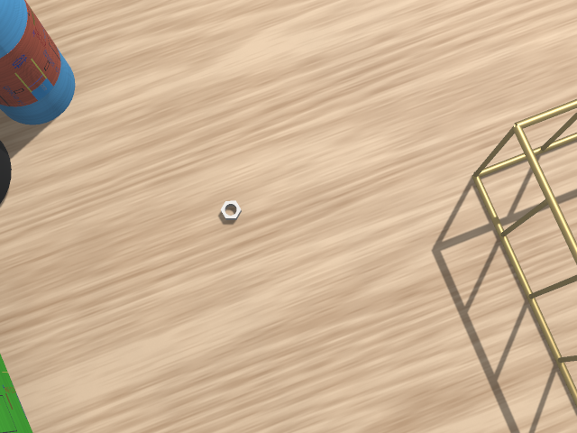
1. If I drew a straight line from the nut at (226, 206) to the surface at (8, 116), how long would it be (cm)? Number only.
17.8
2. In the actual world, the surface at (530, 301) is how far from the surface at (24, 31) (cm)? Number only.
38.1
3. From the camera, how far is the nut at (226, 206) (cm)? Number only.
59.5
